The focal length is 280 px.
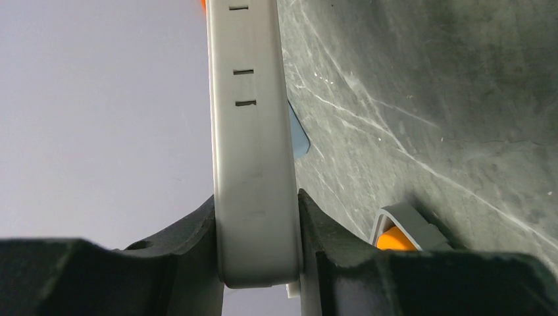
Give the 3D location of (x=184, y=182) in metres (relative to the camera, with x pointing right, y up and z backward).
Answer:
(-0.206, -0.050, -0.624)

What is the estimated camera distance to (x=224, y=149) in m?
0.103

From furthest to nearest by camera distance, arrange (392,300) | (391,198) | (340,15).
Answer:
(391,198)
(340,15)
(392,300)

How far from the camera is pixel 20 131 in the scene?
0.520 metres

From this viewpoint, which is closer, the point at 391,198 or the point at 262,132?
the point at 262,132

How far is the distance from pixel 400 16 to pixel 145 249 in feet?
0.501

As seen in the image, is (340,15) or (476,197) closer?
(476,197)

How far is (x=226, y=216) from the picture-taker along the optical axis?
9.8 cm

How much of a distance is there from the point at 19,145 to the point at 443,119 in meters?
0.683

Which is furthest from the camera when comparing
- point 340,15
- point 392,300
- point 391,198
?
point 391,198

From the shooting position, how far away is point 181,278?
0.062 meters

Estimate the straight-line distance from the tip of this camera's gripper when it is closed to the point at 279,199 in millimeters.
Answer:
50

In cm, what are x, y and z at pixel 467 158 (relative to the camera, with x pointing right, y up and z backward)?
(9.3, 0.0, -13.8)

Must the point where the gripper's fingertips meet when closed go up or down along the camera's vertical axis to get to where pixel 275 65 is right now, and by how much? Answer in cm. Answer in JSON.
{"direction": "up", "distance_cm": 5.4}

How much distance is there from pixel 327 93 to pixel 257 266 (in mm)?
194

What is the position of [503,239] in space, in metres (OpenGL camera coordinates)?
(0.109, -0.039, -0.136)

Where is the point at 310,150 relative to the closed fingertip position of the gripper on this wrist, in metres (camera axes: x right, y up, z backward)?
(0.047, 0.029, -0.217)

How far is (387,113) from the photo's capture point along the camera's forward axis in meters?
0.185

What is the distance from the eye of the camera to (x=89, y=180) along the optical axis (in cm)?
56.7

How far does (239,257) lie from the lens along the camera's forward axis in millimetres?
96

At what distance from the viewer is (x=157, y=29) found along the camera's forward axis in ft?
1.834

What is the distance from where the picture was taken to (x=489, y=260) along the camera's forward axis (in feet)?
0.108

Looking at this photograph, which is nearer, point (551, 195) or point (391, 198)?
point (551, 195)

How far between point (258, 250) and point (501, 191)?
0.372 feet

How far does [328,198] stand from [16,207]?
1.947 feet

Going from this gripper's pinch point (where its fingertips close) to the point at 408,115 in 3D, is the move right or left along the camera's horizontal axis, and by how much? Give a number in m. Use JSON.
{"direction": "right", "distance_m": 0.083}

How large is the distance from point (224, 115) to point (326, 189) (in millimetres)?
280
